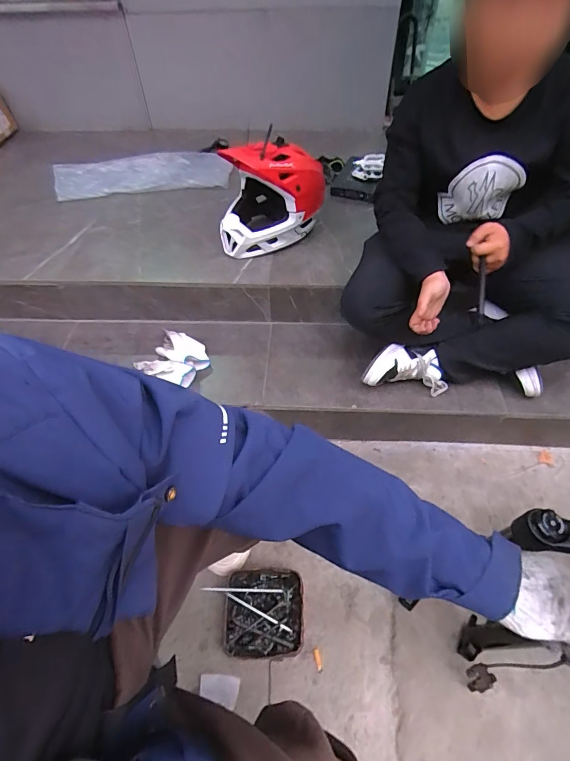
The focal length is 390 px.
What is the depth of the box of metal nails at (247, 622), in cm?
82.8
